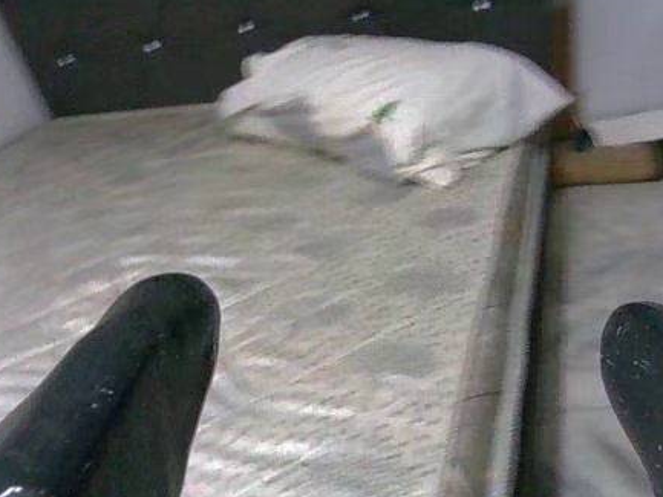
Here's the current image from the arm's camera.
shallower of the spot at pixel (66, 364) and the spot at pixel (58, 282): The spot at pixel (66, 364)
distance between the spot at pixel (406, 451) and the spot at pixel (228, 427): 18.5 cm
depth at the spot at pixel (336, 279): 80.2 cm
